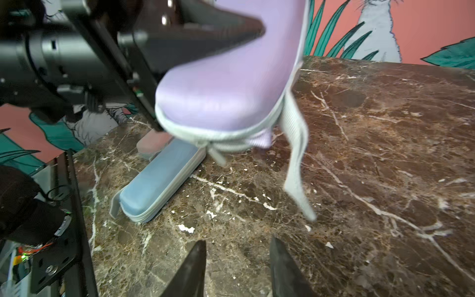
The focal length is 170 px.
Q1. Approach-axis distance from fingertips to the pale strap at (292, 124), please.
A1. 0.023 m

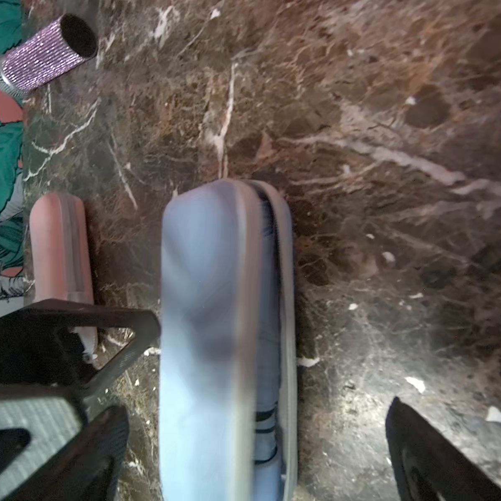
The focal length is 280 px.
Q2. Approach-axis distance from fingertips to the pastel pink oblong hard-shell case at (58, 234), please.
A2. 0.211 m

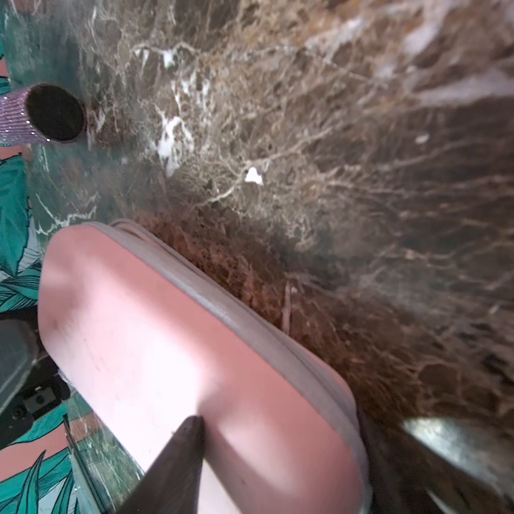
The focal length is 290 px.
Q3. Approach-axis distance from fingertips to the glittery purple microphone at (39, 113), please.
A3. 0.155 m

